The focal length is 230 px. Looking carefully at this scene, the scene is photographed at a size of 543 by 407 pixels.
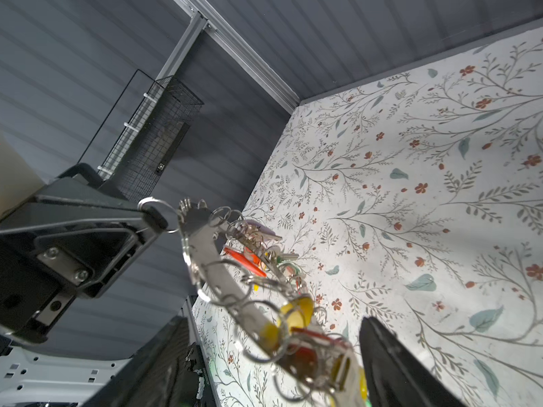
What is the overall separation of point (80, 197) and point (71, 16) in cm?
68.1

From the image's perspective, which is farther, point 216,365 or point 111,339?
point 111,339

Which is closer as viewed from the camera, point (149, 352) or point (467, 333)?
point (149, 352)

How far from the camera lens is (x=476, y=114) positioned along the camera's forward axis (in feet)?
1.005

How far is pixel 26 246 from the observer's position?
12.7cm

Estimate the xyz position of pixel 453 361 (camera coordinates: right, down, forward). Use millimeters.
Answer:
(178, 145, 225)

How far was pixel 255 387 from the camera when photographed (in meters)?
0.396

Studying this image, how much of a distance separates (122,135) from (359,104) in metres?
0.601

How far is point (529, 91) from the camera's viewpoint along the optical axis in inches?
10.64

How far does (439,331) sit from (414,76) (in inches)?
15.90

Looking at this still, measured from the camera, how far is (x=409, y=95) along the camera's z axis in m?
0.411

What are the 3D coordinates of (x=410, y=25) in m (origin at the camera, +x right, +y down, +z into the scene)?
(0.259, -0.310, 0.412)

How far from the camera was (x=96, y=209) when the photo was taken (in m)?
0.125

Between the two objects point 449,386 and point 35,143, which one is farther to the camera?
point 35,143

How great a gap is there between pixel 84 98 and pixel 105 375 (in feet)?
1.905

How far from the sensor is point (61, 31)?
20.97 inches

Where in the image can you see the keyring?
(205, 252)

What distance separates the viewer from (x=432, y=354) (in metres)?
0.239
